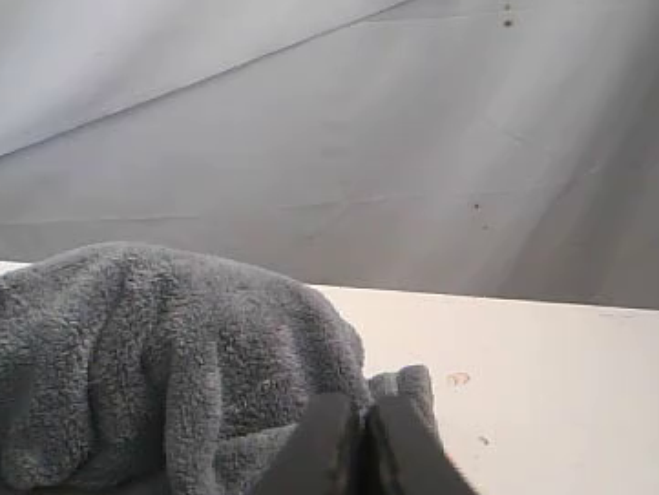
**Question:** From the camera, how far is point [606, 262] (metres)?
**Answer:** 1.29

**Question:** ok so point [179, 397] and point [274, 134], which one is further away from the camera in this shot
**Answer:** point [274, 134]

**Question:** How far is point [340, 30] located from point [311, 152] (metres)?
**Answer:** 0.17

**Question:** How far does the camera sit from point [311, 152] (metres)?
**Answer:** 1.25

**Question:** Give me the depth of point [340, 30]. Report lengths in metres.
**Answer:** 1.19

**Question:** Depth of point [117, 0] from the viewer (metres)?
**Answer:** 1.17

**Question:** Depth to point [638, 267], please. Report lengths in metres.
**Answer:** 1.29

